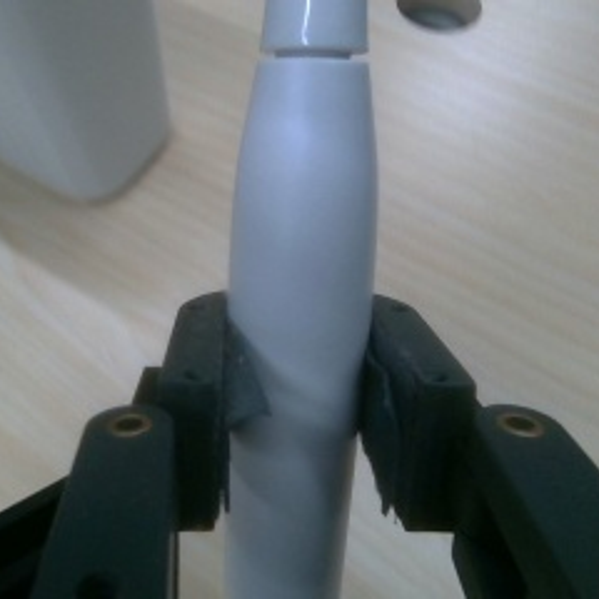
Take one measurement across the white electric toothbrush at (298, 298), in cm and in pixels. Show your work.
True span ≈ 2.3 cm
Endpoints: (228, 295), (370, 303)
Span in pixels = √((370 - 228)² + (303 - 295)²) = 142 px
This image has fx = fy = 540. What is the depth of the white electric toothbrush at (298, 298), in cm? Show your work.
Distance = focal length × true span / span in pixels = 540 × 2.3 / 142 = 8.7 cm
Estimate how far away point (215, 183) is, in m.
0.267
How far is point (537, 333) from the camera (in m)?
0.232
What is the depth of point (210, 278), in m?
0.244
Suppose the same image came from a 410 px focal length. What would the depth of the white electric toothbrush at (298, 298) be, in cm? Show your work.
Distance = focal length × true span / span in pixels = 410 × 2.3 / 142 = 6.6 cm
